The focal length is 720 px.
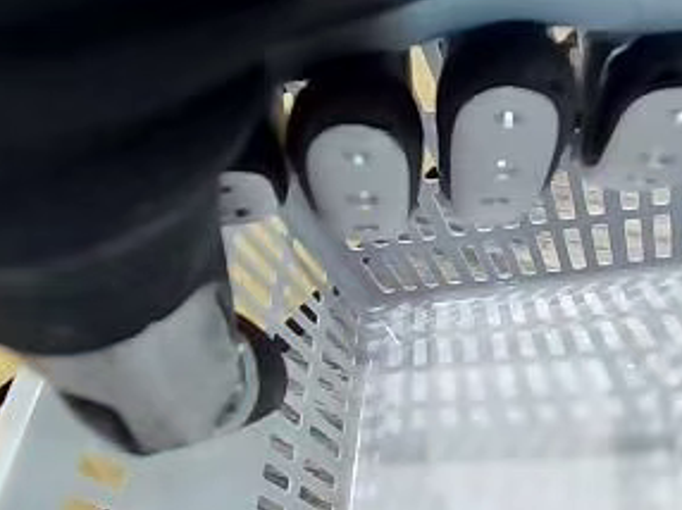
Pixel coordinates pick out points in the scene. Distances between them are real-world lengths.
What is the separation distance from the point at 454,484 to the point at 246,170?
0.980ft

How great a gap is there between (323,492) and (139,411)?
0.280 metres

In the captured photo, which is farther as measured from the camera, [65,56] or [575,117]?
[575,117]

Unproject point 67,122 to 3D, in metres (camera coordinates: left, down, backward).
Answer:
(0.020, -0.010, -0.053)

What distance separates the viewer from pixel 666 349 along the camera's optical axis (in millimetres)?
345

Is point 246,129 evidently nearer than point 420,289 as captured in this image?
Yes

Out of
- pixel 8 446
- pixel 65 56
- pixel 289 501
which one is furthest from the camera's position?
pixel 289 501

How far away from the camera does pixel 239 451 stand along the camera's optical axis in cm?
29.3

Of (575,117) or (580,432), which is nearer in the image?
(575,117)

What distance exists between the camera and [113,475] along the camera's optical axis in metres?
0.228

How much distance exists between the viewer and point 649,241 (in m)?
0.352

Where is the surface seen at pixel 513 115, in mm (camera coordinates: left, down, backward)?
(-19, -15, -78)

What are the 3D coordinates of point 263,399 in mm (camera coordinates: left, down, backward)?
(11, 20, -100)

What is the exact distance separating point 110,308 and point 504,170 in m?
0.050

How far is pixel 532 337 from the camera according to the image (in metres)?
0.375

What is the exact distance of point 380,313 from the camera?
0.403 m

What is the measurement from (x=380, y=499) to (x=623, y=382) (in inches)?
5.20

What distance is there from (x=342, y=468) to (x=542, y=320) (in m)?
0.129

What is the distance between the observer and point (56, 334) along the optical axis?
69 mm

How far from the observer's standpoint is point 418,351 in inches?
15.31

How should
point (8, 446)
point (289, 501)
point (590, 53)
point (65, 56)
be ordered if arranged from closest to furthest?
point (65, 56) < point (590, 53) < point (8, 446) < point (289, 501)

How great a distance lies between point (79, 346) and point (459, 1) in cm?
5.1

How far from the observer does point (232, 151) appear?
2.65 inches
